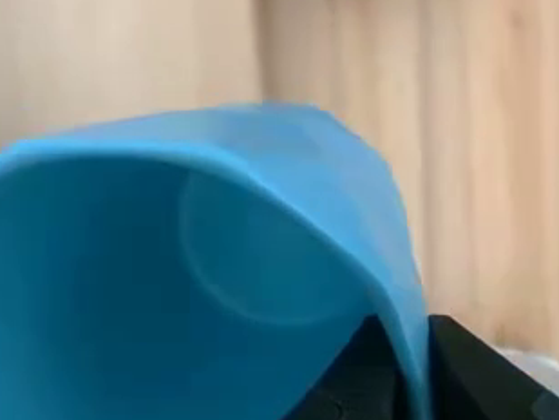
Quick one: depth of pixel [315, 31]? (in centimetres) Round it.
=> ~37 centimetres
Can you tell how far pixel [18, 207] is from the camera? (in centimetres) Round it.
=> ~11 centimetres
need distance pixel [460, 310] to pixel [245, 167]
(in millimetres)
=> ~332 millimetres
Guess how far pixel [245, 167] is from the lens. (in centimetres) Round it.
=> ~8 centimetres
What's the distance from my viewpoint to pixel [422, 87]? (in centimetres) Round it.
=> ~37 centimetres
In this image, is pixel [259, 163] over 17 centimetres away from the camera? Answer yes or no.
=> No
